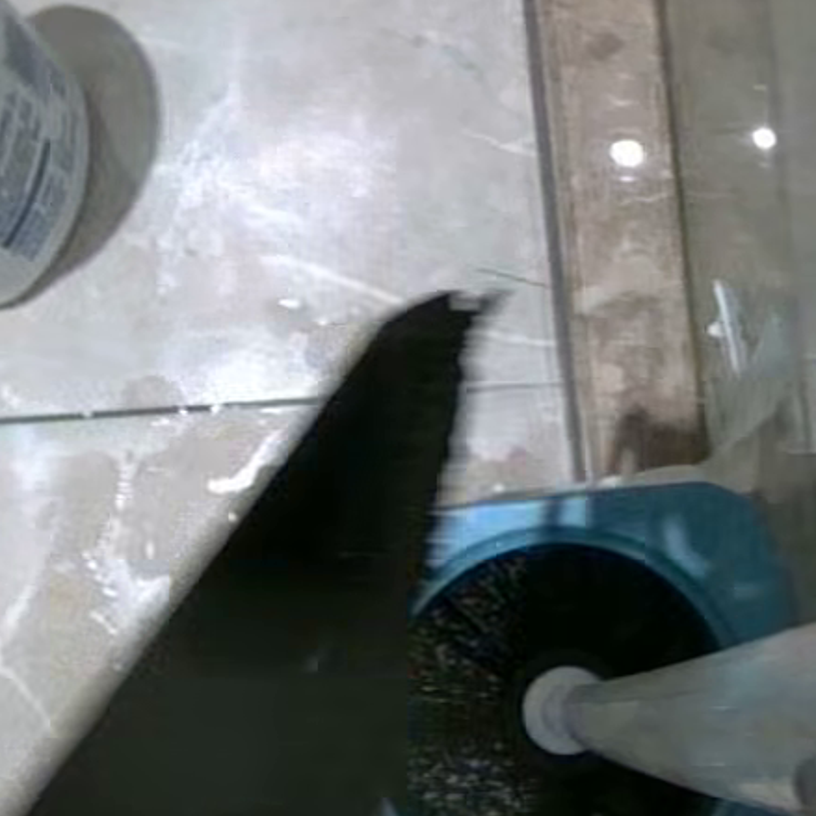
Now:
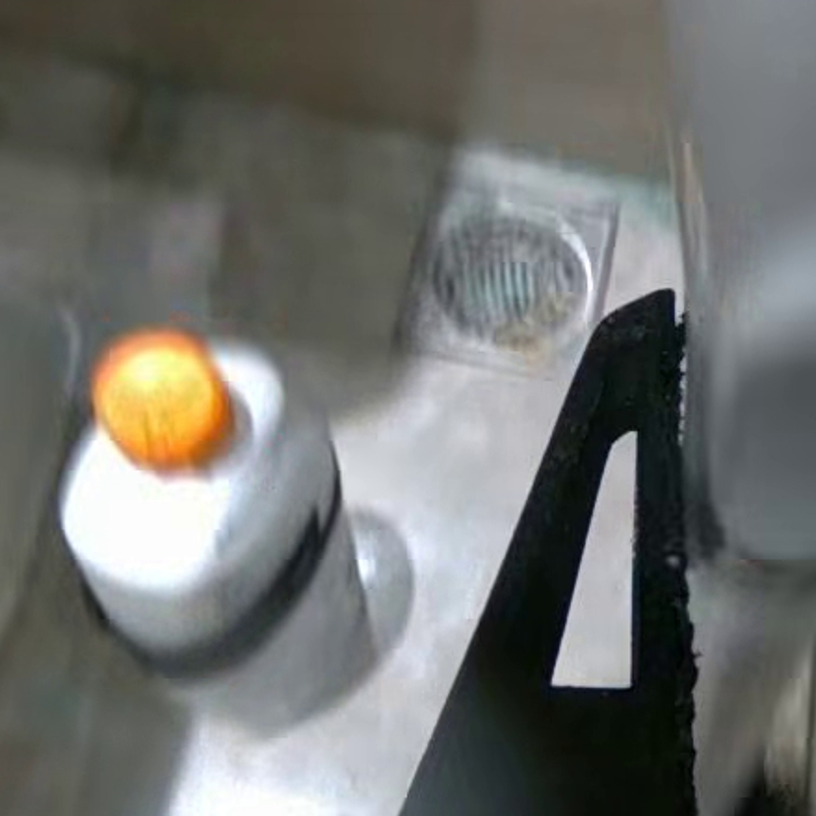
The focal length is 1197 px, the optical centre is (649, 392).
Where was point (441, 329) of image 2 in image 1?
out of view
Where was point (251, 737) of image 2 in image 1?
out of view
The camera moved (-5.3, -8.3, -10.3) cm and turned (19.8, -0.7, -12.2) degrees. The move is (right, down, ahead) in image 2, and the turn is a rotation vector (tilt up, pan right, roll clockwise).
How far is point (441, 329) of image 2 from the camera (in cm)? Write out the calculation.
Same point in image 1: out of view, so can't triangulate
Estimated depth ≈ 61.2 cm
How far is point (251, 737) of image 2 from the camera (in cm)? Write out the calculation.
Same point in image 1: out of view, so can't triangulate
Estimated depth ≈ 51.5 cm
